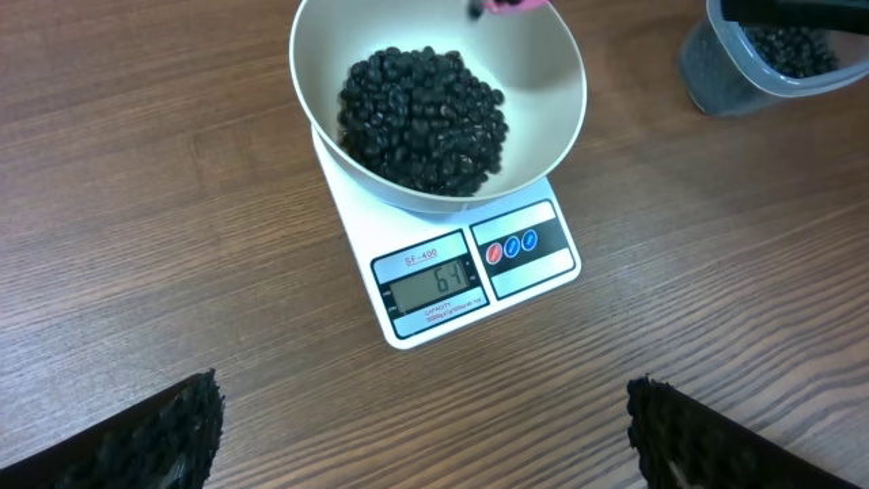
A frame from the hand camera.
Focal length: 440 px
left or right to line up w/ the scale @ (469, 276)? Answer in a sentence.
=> From the hand's current position, the scale @ (469, 276) is to the right.
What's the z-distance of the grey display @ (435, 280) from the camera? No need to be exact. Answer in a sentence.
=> The grey display @ (435, 280) lies at roughly 12 inches from the camera.
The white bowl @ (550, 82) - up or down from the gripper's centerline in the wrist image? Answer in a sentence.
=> For the jaws to point directly at the white bowl @ (550, 82), the camera frame direction is up.
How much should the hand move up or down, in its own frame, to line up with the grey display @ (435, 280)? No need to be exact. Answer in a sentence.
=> The gripper's vertical error to the grey display @ (435, 280), expressed in its own frame, is 3 inches down.
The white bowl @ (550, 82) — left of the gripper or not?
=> no
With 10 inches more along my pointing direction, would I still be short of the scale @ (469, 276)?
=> no
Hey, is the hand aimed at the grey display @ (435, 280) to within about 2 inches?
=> no
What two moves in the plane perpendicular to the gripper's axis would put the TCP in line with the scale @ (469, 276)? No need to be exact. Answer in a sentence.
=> The alignment correction needed for the scale @ (469, 276) in the tool frame is 1 inch right and 3 inches down.
